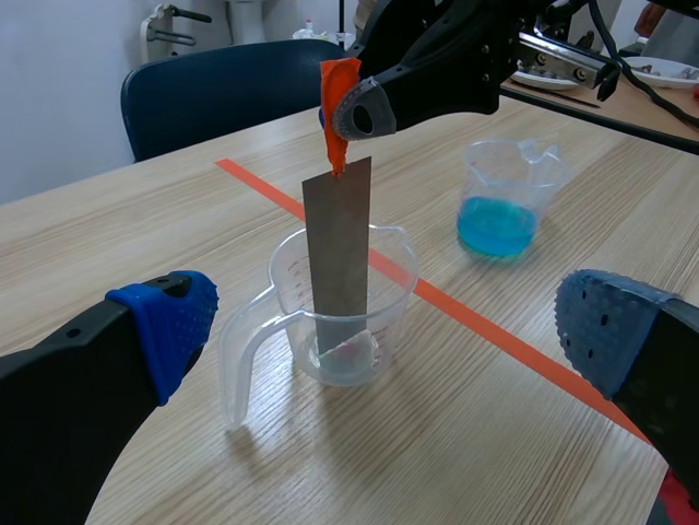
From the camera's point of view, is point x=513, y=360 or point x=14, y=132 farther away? point x=14, y=132
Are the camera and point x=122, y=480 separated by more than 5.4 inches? yes
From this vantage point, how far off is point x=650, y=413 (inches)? 3.1 inches
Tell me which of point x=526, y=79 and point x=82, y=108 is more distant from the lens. point x=82, y=108
